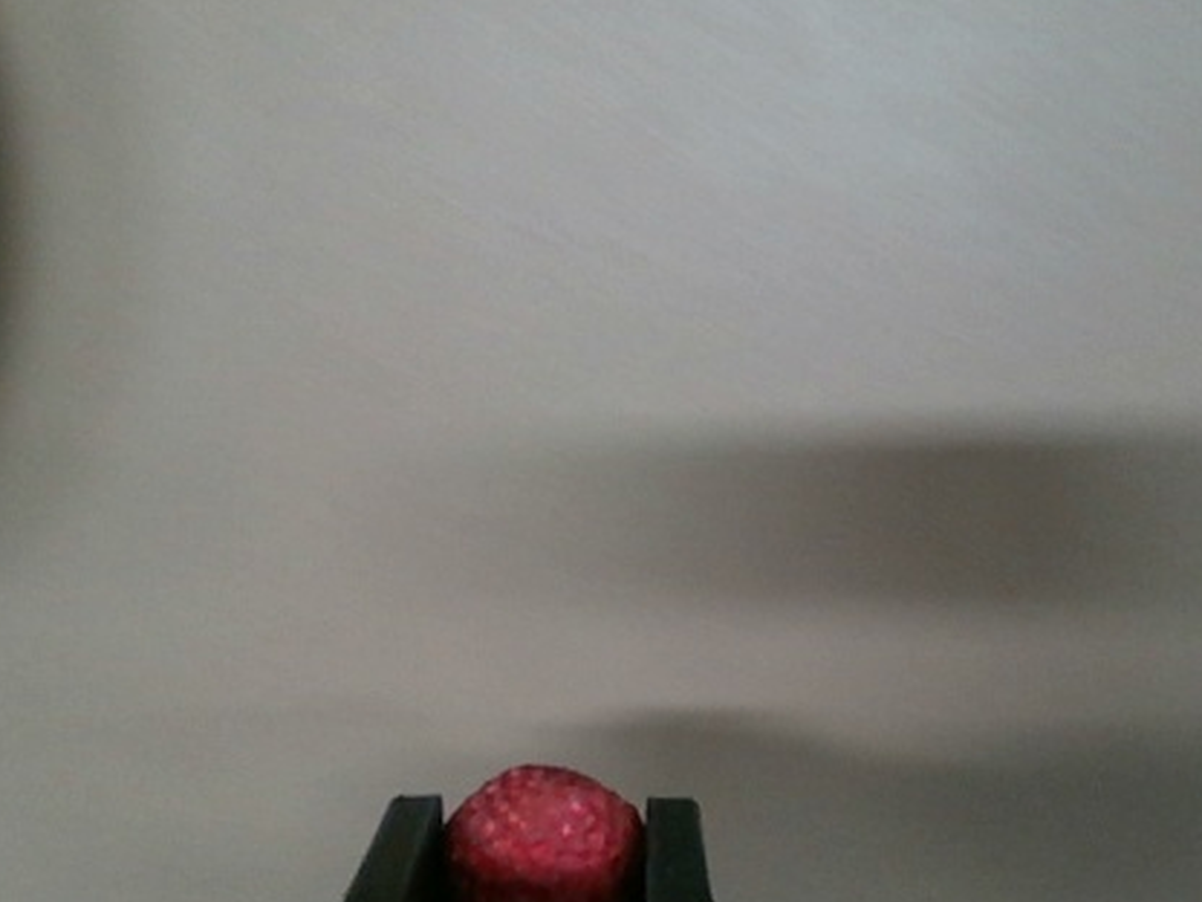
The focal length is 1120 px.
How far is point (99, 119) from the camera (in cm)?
21.7
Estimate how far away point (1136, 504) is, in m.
0.180
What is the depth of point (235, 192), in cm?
21.2
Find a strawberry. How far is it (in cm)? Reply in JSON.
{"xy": [538, 883], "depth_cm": 13.4}
